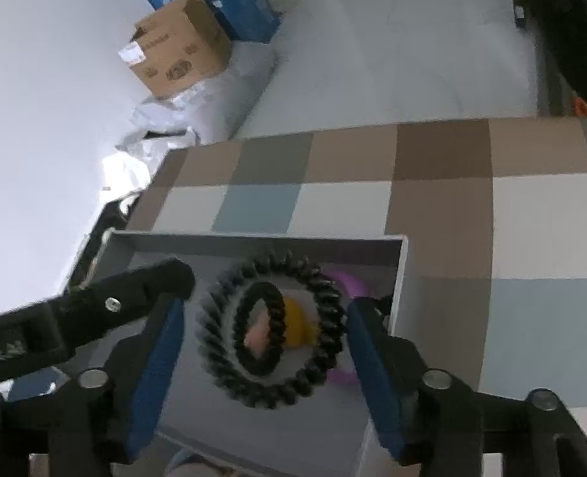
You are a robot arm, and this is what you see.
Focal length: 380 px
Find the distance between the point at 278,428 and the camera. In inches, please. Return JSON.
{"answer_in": 7.1}
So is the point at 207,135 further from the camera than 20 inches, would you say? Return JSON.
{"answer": true}
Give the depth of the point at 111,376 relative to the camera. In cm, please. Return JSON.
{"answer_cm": 7.8}
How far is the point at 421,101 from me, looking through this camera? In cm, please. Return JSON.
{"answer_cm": 82.3}
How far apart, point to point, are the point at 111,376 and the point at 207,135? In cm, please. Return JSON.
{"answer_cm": 99.4}
